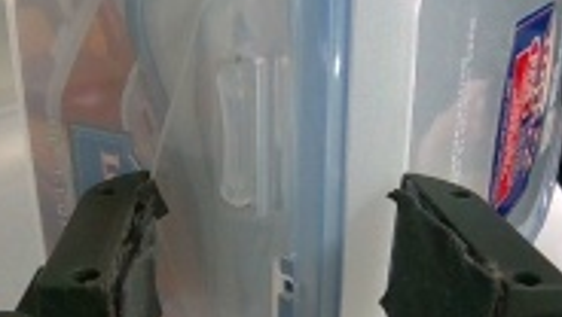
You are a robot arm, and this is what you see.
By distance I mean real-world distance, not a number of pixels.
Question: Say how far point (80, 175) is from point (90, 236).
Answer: 4.0 cm.

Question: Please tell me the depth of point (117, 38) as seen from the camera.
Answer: 10.1 cm.

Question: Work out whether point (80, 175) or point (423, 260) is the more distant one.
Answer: Point (80, 175).

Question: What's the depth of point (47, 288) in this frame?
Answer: 7.0 cm.

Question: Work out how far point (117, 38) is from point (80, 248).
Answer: 3.7 cm.

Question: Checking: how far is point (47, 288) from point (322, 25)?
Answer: 4.6 cm.

